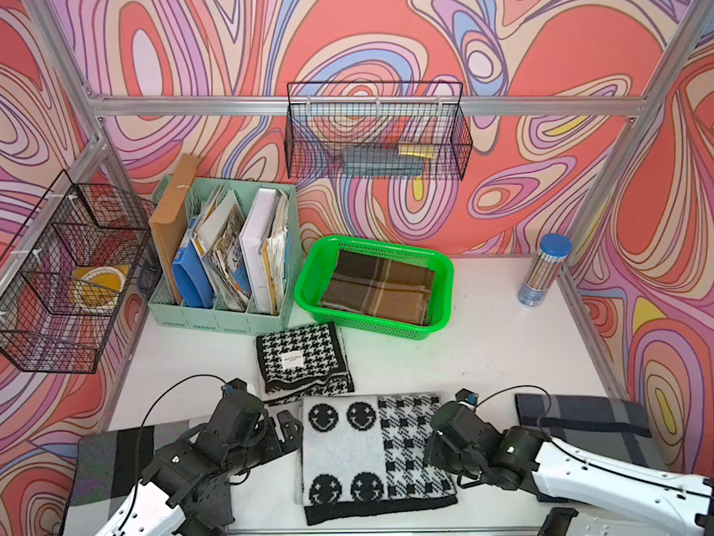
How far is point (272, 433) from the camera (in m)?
0.688
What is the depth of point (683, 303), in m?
0.829
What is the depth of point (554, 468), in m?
0.548
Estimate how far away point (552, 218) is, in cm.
116.9
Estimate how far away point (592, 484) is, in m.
0.512
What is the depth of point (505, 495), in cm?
82.7
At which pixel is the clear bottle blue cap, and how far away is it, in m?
(555, 247), 0.981 m
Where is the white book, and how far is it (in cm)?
(264, 233), 90.6 cm
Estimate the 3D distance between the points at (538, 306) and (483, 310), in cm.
14.5
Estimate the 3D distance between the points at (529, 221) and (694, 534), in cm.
89.0
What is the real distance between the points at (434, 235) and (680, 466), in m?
0.752
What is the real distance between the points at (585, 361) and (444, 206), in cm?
52.0
